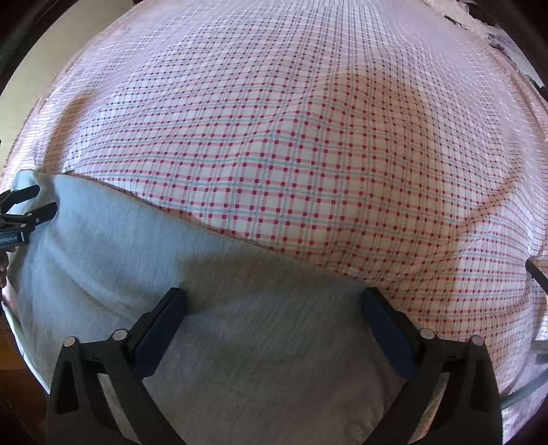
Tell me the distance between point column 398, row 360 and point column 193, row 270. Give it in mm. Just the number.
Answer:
111
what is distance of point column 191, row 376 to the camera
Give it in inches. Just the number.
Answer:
4.0
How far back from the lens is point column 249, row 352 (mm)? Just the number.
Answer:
104
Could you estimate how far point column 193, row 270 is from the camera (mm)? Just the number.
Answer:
111
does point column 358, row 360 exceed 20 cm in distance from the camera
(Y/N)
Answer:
N
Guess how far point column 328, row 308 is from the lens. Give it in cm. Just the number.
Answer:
10.6
